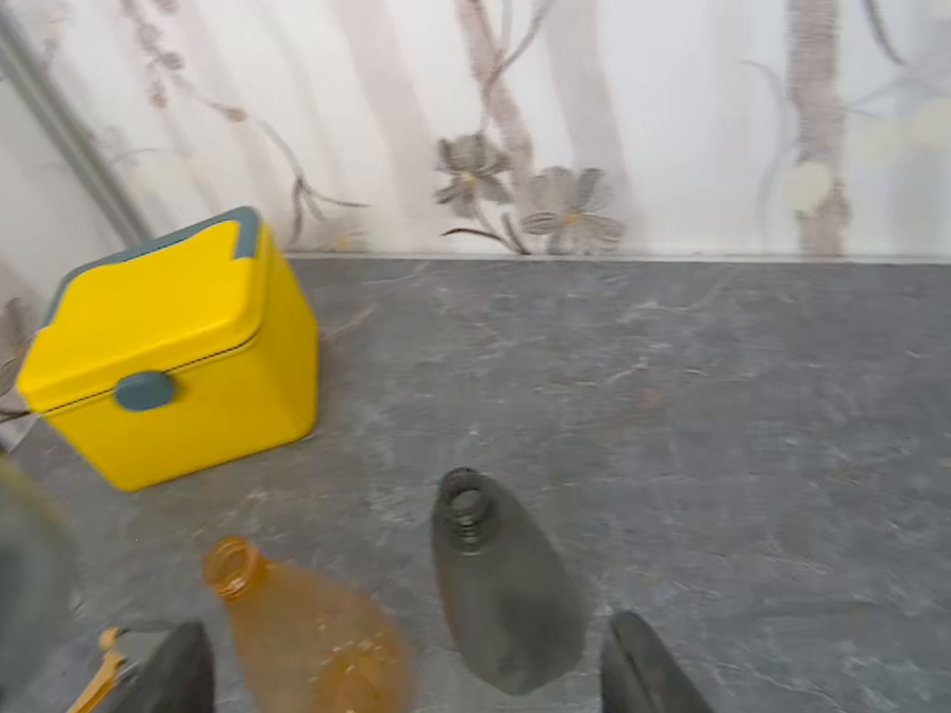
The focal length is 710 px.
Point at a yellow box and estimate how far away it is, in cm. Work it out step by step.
Pixel: (172, 358)
Edge pixels: (128, 251), (208, 465)
Span in the image = sqrt((208 - 128)**2 + (465 - 251)**2) = 228 px
Actual span ~ 19.3 cm
Depth = focal length * actual span / span in the image = 710 * 19.3 / 228 = 60.1 cm
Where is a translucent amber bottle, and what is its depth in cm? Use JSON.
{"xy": [327, 665], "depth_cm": 41.6}
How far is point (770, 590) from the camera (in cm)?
42.9
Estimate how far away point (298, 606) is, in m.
0.398
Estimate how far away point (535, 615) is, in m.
0.405
